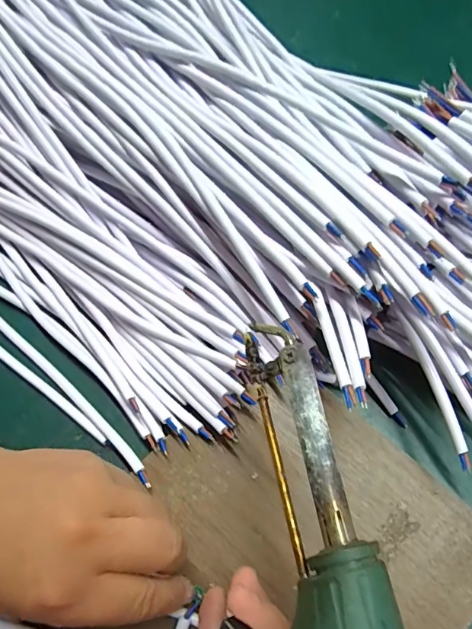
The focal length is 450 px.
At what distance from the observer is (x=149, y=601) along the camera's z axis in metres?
0.193

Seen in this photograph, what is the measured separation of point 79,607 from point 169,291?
184 millimetres

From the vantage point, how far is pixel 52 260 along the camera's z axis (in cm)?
33.2

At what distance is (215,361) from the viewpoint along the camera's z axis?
0.277 meters

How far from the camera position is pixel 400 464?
251 millimetres

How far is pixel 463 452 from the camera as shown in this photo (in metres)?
0.215

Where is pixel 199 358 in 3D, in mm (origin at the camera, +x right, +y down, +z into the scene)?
(-20, 30, 280)

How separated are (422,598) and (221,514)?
0.123m

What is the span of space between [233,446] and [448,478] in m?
0.135

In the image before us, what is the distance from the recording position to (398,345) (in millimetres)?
272

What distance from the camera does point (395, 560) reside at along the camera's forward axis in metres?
0.228

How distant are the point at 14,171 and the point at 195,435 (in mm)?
213

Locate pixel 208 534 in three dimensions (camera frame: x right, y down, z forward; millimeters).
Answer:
(-15, 129, 247)

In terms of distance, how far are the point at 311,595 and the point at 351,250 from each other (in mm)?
160

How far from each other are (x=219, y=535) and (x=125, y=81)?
29.8 centimetres

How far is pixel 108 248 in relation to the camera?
32.0 centimetres

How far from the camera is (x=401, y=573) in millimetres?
224

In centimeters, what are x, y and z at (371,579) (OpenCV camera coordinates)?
(4.6, 9.2, 13.8)
